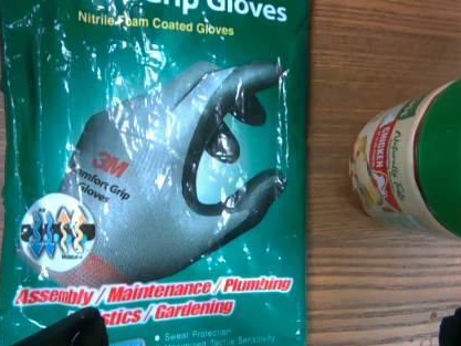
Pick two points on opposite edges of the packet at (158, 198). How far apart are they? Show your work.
Actual span ≈ 12.9 cm
Edges: (3, 198), (305, 198)
Span in pixels = 305 - 3 = 302 px
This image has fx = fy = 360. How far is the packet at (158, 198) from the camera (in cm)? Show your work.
Depth = focal length · actual span / span in pixels = 360 · 12.9 / 302 = 15.4 cm
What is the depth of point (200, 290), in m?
0.16
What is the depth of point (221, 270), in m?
0.16
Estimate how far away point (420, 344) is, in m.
0.20
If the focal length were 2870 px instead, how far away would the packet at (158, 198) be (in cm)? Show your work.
Depth = focal length · actual span / span in pixels = 2870 · 12.9 / 302 = 122.6 cm
